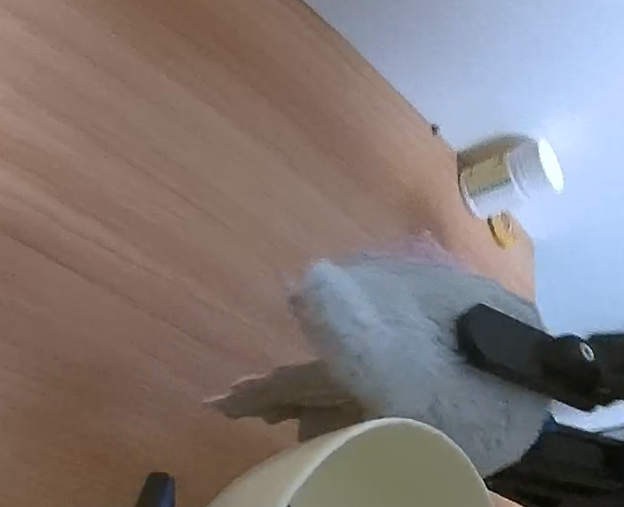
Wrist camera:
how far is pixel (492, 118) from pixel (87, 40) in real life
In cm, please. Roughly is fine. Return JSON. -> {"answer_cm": 30}
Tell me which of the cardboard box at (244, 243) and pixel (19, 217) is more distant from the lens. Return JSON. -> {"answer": null}
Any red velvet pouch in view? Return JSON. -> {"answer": false}
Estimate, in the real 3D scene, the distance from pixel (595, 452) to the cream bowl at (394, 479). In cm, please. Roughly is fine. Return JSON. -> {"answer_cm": 10}
